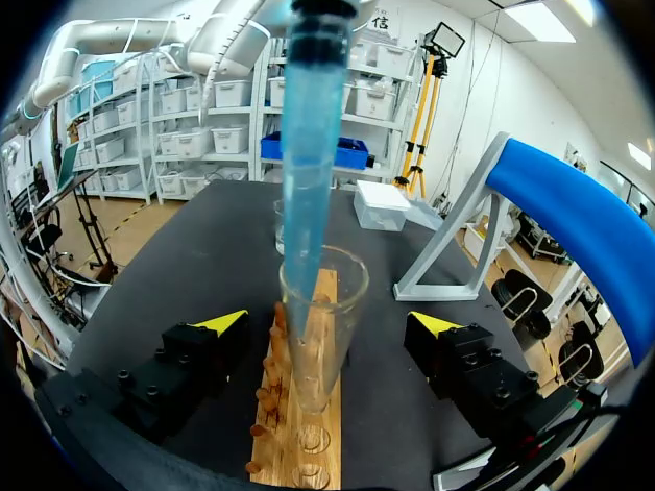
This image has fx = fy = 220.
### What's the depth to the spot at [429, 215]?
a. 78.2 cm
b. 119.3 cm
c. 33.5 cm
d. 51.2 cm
d

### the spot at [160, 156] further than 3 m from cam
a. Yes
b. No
b

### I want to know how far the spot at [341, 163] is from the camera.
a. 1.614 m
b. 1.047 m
a

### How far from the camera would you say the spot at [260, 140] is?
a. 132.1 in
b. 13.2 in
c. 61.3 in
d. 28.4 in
c

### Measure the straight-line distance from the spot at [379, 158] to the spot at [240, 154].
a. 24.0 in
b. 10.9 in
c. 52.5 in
c

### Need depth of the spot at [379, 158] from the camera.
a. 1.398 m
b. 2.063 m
b

